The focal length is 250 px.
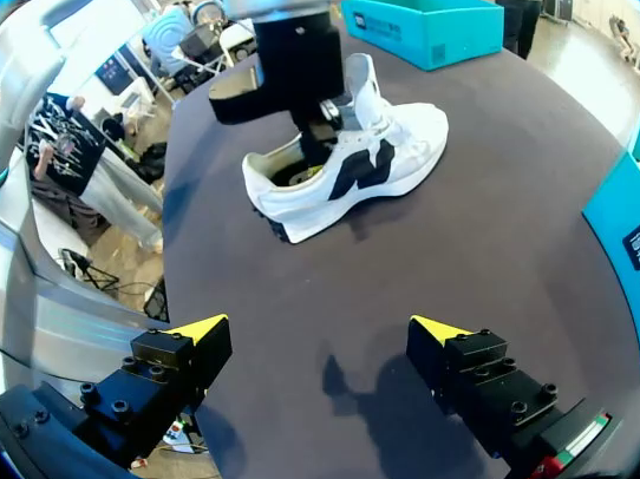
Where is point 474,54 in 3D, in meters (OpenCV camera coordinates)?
(0.370, -0.436, 0.381)

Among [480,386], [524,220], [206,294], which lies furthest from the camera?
[206,294]

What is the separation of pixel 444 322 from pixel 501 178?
0.708ft

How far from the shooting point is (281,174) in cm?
30.3

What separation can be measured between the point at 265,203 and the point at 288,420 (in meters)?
0.26

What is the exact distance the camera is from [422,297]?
0.835 ft

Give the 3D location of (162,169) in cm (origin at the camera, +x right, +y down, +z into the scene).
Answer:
(-147.1, -64.1, 191.2)

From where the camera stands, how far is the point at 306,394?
24.6 cm

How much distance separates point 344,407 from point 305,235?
0.22m

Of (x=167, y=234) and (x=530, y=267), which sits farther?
(x=167, y=234)

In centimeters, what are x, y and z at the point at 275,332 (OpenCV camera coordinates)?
(-5.4, 11.4, 28.7)

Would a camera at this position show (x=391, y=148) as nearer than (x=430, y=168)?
Yes

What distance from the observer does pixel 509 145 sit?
0.942ft

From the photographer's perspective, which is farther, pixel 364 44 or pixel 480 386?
pixel 364 44

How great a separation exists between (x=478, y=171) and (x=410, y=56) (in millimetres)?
333

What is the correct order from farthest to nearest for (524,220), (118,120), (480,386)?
(118,120), (524,220), (480,386)

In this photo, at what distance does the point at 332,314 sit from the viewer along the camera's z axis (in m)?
0.28

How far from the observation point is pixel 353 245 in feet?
1.00

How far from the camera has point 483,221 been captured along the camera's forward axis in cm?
26.3

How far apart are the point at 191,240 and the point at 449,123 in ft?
1.57

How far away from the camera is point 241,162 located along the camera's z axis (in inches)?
17.10

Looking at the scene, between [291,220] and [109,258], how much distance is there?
100.70 inches

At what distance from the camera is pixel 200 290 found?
346 millimetres
